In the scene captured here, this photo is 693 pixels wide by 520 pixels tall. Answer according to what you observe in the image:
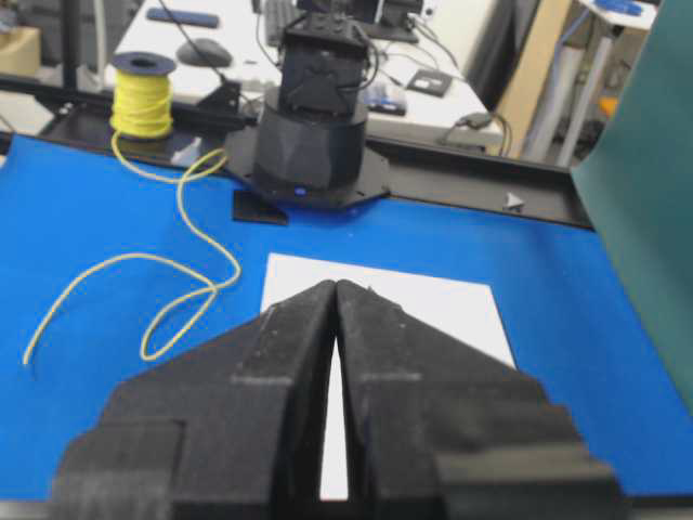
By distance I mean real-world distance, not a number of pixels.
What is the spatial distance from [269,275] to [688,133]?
40.5cm

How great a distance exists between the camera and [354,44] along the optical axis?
686 mm

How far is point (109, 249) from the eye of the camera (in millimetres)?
657

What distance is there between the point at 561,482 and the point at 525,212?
0.866 m

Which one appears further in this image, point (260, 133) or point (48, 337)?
point (260, 133)

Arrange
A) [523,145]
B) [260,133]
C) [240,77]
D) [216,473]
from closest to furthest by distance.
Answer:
[216,473] → [260,133] → [240,77] → [523,145]

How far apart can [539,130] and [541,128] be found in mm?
12

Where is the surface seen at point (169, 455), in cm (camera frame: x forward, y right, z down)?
(7.1, -1.7, 1.9)

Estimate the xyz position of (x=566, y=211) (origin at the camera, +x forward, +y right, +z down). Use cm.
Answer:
(92.7, 29.6, -7.7)

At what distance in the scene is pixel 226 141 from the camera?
85.2cm

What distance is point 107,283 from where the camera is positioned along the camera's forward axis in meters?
0.614

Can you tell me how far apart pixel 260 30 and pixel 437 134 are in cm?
49.5

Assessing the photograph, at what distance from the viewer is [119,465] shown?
7.0 centimetres

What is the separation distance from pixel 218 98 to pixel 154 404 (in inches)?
37.20

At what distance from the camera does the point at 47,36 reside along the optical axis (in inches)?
126.19

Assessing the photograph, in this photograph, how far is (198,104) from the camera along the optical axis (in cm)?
96.7

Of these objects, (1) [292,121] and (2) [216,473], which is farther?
(1) [292,121]

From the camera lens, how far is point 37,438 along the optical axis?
18.29 inches

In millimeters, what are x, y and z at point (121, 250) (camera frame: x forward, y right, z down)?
(659, -206, -18)

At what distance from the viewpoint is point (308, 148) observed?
74.6cm

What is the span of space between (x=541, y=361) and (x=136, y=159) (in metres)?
0.506

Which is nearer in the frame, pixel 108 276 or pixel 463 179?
pixel 108 276

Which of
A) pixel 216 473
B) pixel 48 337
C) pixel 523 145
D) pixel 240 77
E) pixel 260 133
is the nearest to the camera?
pixel 216 473
